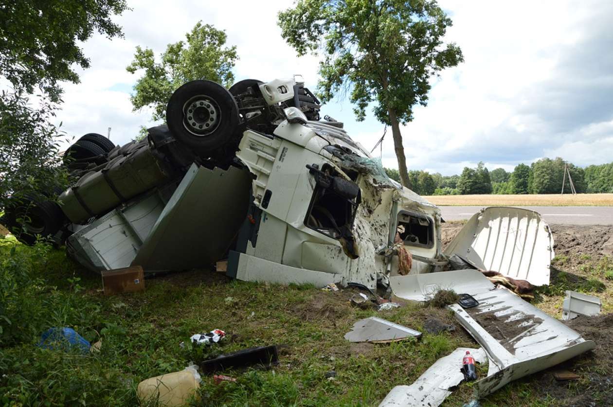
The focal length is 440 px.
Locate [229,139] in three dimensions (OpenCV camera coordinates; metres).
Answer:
(-1.03, -0.86, 5.92)

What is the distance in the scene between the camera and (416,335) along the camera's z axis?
12.4 feet

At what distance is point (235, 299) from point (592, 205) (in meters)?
14.4

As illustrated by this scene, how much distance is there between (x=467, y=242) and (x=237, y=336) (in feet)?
17.0

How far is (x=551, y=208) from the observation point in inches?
581

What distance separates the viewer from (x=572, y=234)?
27.5 ft

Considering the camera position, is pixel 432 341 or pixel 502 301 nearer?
pixel 432 341

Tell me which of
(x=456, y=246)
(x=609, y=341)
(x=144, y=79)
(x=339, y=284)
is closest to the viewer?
(x=609, y=341)

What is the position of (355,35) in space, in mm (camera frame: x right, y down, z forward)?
(1476, -5082, 13320)

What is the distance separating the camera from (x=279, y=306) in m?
4.77

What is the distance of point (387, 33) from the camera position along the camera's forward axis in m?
12.1

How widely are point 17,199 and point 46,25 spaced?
7877mm

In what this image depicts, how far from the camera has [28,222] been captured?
22.2ft

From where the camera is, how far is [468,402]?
2893 mm

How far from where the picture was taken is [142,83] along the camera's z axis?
19.5 metres

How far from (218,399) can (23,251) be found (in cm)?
248

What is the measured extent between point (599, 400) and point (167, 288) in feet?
15.1

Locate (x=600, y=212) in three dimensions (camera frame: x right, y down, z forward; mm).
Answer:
(8150, 256, 12227)

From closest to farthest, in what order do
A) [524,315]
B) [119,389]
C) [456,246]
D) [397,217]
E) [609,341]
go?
[119,389] < [609,341] < [524,315] < [397,217] < [456,246]

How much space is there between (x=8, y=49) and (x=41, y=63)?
4.40m

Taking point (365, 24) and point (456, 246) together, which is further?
point (365, 24)

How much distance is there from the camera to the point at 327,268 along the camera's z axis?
5316 millimetres

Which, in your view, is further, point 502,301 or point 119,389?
point 502,301
